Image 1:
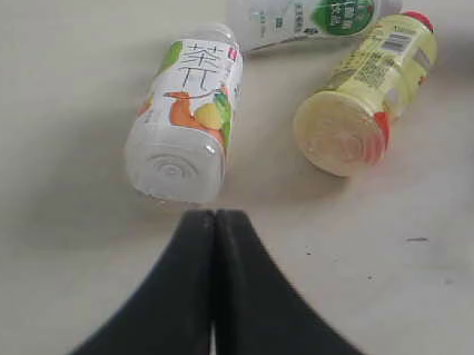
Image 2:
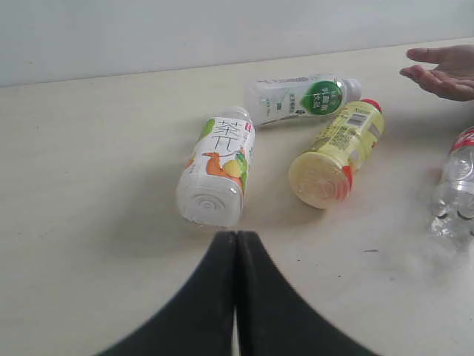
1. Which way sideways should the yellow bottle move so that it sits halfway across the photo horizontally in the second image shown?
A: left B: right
A
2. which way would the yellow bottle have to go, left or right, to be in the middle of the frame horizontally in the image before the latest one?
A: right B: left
B
